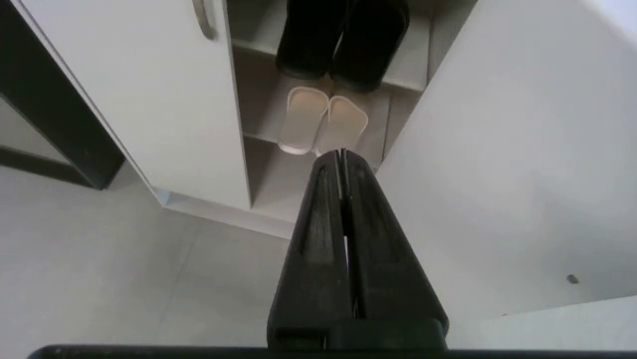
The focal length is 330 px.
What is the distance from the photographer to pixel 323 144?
681mm

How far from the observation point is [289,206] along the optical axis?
85.8cm

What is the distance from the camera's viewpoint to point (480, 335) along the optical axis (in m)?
0.865

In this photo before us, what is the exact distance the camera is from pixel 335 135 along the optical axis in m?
0.703

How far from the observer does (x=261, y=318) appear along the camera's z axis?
0.916 m

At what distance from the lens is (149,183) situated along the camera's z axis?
0.912 m
